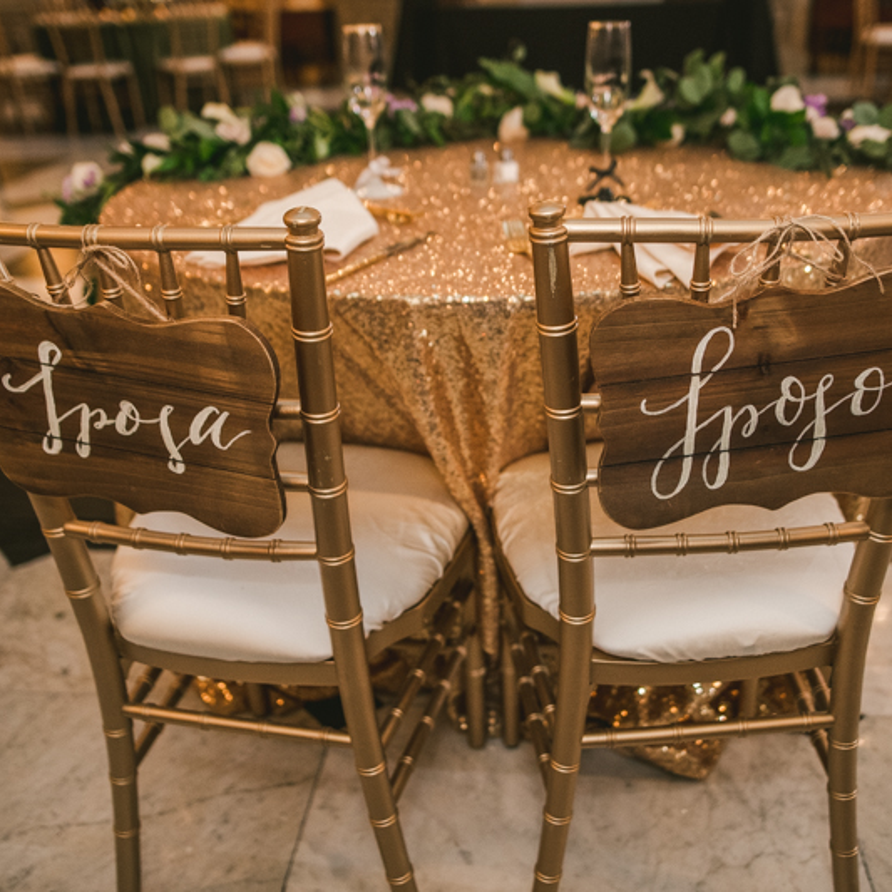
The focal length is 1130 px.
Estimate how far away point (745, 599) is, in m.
1.195
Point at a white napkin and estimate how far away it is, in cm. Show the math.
Pixel: (333, 226)
Edges: (188, 255), (365, 210)
Span in pixels = √((365 - 188)² + (255 - 210)²) = 183 px
Physical span ≈ 23.3 cm
Depth = focal length · physical span / span in pixels = 1130 · 23.3 / 183 = 143.9 cm
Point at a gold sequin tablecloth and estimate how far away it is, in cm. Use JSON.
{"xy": [476, 295], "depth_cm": 128.5}
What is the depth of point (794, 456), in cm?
104.1
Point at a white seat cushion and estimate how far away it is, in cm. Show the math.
Pixel: (681, 584)
Edges: (501, 541), (839, 604)
Span in pixels = √((839 - 501)² + (604 - 541)²) = 344 px
Physical span ≈ 36.8 cm
Depth = focal length · physical span / span in pixels = 1130 · 36.8 / 344 = 120.9 cm
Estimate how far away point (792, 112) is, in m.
1.746
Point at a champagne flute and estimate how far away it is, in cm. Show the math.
Pixel: (608, 77)
Edges: (606, 166), (608, 22)
Span in pixels = √((608 - 606)² + (166 - 22)²) = 144 px
Physical span ≈ 20.8 cm
Depth = focal length · physical span / span in pixels = 1130 · 20.8 / 144 = 163.2 cm
